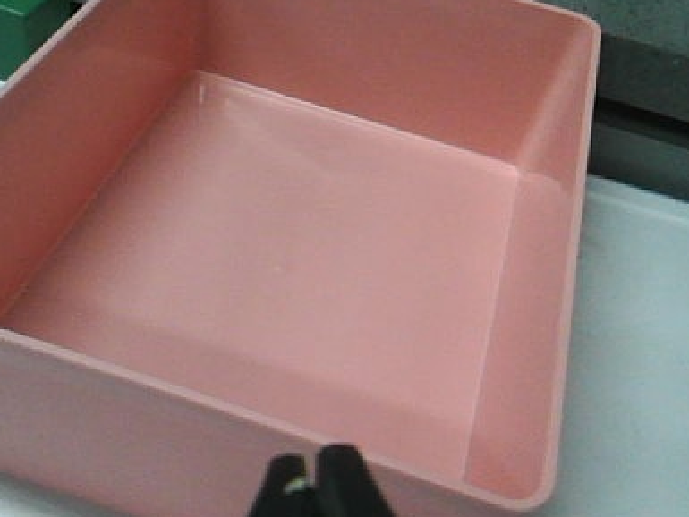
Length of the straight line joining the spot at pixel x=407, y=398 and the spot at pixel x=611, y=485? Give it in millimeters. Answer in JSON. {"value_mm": 97}
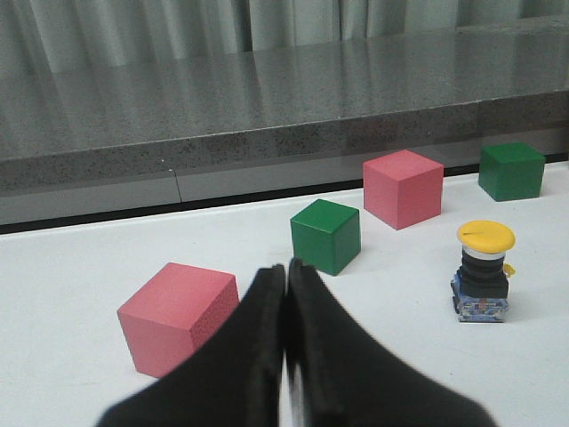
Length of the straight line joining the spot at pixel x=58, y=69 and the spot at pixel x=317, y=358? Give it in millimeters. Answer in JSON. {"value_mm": 1196}
